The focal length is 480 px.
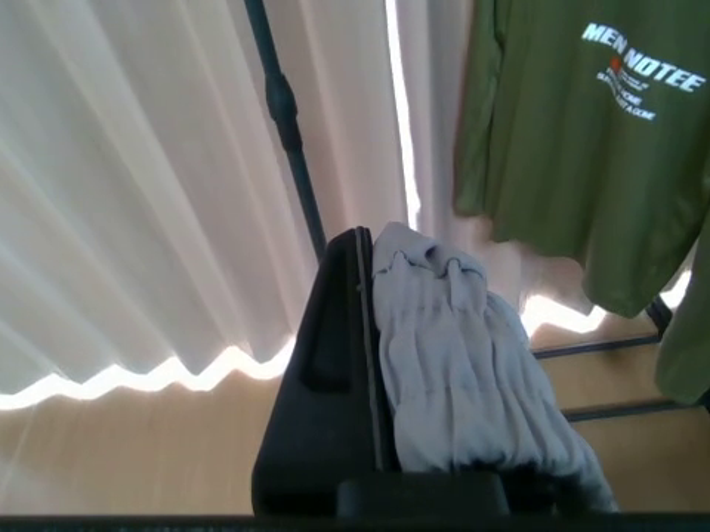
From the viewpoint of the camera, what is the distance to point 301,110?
812mm

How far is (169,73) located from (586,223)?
0.681 m

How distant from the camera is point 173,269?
3.583ft

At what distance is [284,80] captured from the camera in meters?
0.552

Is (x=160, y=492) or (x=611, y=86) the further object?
(x=160, y=492)

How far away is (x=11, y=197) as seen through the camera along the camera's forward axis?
869 mm

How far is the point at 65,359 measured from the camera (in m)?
1.273

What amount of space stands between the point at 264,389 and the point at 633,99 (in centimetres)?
106.8

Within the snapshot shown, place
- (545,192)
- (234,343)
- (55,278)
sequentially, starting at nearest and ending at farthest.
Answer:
(545,192)
(55,278)
(234,343)

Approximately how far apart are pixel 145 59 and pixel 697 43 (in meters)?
0.686

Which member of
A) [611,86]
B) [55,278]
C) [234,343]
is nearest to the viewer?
[611,86]

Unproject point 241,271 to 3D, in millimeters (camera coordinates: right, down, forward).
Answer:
(-254, 12, 1066)

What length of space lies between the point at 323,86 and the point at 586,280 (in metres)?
0.544

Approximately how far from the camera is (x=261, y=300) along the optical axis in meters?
1.160

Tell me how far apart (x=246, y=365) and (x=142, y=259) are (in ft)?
1.530

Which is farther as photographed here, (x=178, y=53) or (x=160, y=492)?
(x=160, y=492)

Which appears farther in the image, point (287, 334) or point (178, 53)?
point (287, 334)

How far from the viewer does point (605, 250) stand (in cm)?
74.4

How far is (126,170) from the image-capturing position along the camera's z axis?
2.854 feet

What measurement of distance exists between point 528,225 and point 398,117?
0.946 feet

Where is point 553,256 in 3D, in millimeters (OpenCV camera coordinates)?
(346, -17, 859)

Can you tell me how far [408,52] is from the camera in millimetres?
701

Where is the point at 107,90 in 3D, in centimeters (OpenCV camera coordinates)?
(-38.1, -26.9, 72.6)
